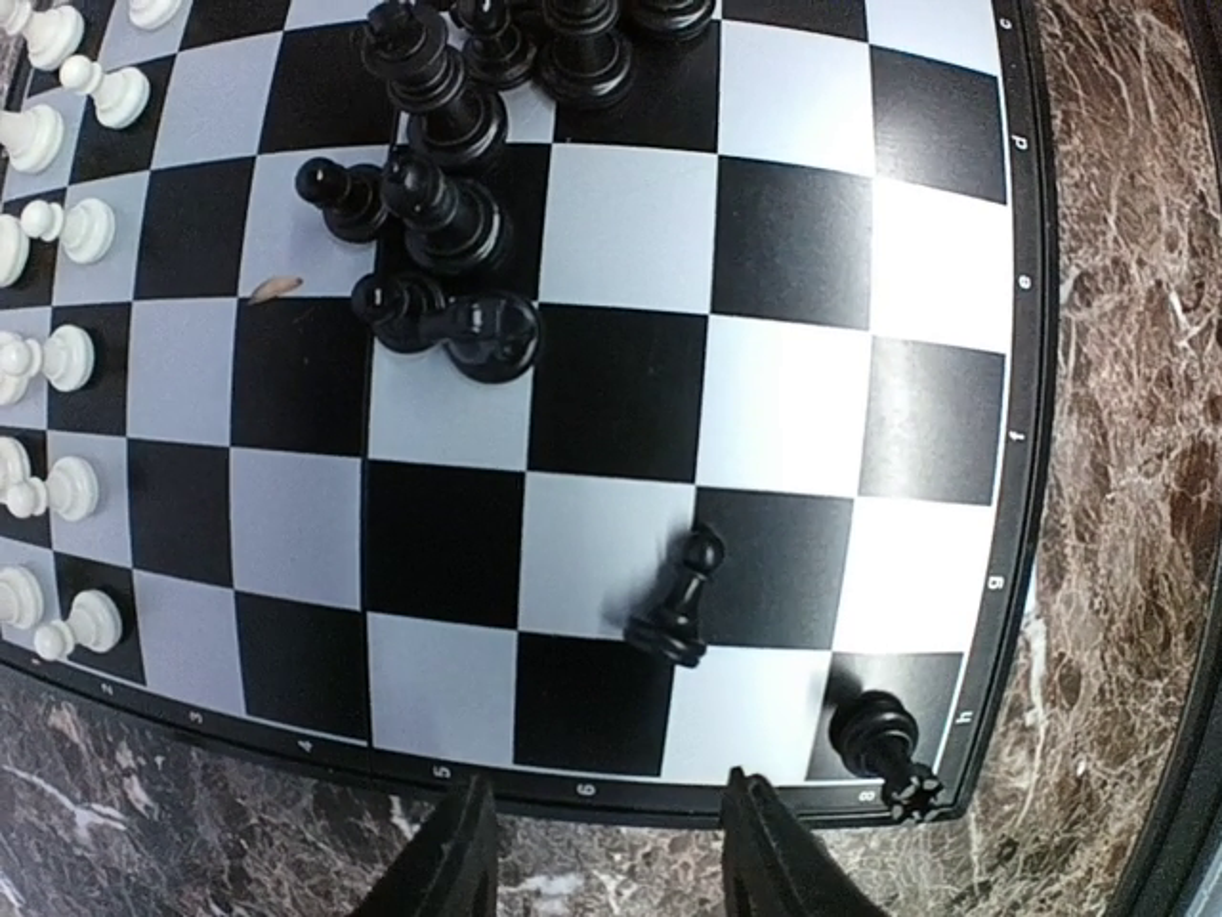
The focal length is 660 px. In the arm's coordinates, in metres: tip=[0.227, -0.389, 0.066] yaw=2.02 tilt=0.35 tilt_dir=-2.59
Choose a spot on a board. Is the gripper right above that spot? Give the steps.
Board: pixel (375, 562)
Where the gripper would land: (615, 717)
Error right in the image ≈ -0.047 m
Error up in the image ≈ 0.032 m
Image right, in the arm's axes = (cos(yaw), sin(yaw)) = (cos(2.02), sin(2.02)) = (-0.434, 0.901)
Image up, in the arm's axes = (-sin(yaw), cos(yaw)) = (-0.901, -0.434)
Move = error right × image right + error up × image up = -0.047 × (-0.434, 0.901) + 0.032 × (-0.901, -0.434) = (-0.008, -0.056) m
New position = tip + move = (0.227, -0.389) + (-0.008, -0.056) = (0.219, -0.445) m
Length of the move = √((-0.008)² + (-0.056)²) = 0.057 m
Lined up (within 0.02 m)? 0.057 ≥ 0.02, so no
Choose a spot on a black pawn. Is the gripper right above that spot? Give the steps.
Black pawn: pixel (587, 56)
Where the gripper would land: (615, 717)
Error right in the image ≈ -0.001 m
Error up in the image ≈ 0.124 m
Image right, in the arm's axes = (cos(yaw), sin(yaw)) = (cos(2.02), sin(2.02)) = (-0.434, 0.901)
Image up, in the arm's axes = (-sin(yaw), cos(yaw)) = (-0.901, -0.434)
Move = error right × image right + error up × image up = -0.001 × (-0.434, 0.901) + 0.124 × (-0.901, -0.434) = (-0.111, -0.055) m
New position = tip + move = (0.227, -0.389) + (-0.111, -0.055) = (0.116, -0.444) m
Length of the move = √((-0.111)² + (-0.055)²) = 0.124 m
Lined up (within 0.02 m)? 0.124 ≥ 0.02, so no
